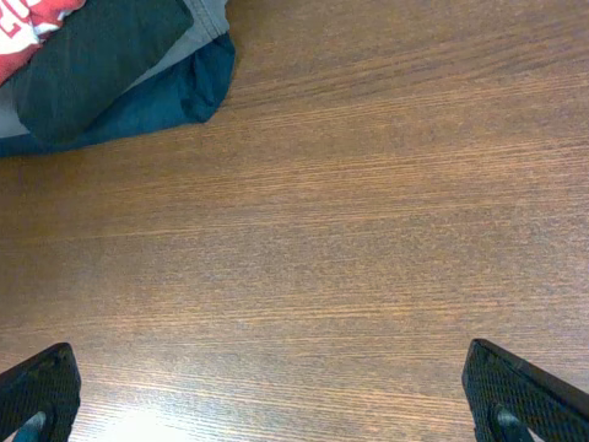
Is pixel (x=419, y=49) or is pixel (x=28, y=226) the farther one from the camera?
pixel (x=28, y=226)

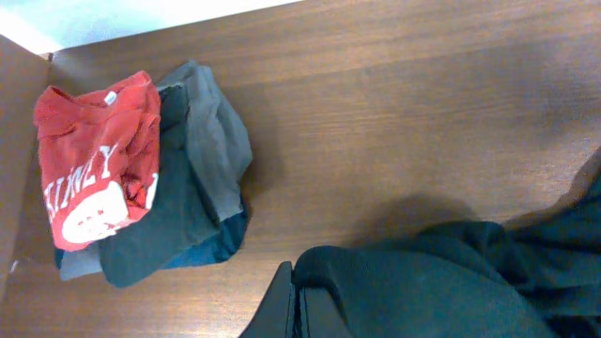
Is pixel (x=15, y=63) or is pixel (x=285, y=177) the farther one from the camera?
pixel (x=15, y=63)

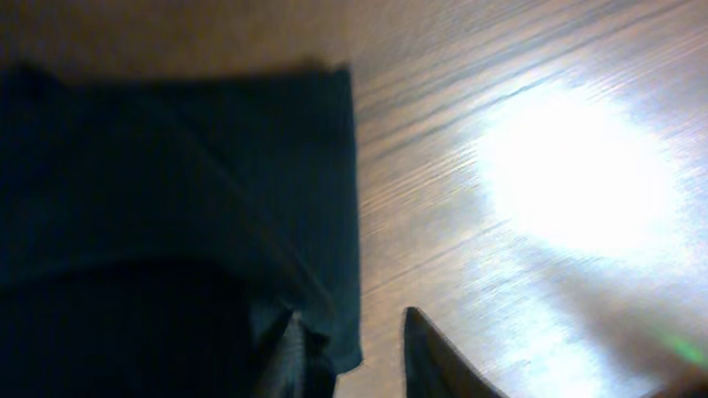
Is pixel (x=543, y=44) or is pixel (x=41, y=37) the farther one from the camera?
pixel (x=543, y=44)

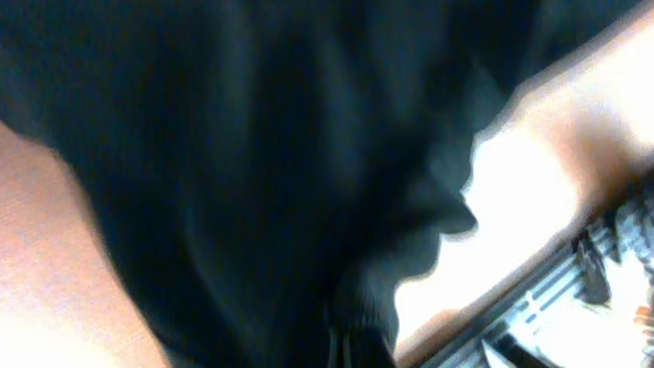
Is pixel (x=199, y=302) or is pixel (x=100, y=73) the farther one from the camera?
pixel (x=199, y=302)

